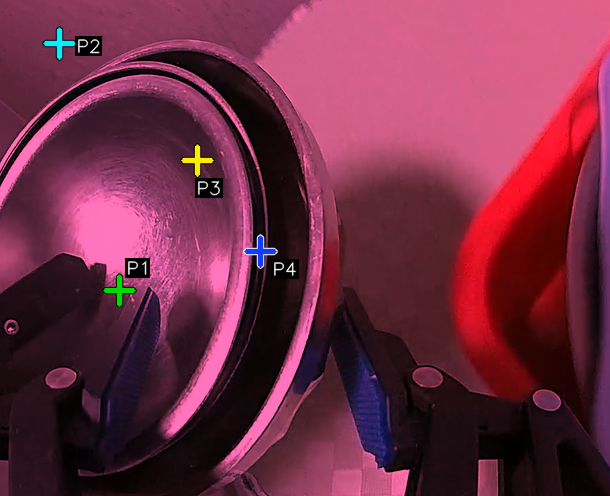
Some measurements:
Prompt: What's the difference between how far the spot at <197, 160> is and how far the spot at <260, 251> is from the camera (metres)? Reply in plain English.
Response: by 0.020 m

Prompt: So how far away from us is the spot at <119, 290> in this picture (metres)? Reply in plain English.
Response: Looks like 0.144 m.

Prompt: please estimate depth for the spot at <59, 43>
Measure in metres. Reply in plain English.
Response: I'd estimate 1.024 m.

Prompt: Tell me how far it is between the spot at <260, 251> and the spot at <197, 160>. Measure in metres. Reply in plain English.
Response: About 0.042 m, straight-line.

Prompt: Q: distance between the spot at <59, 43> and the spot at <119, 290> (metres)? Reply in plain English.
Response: Looks like 1.282 m.

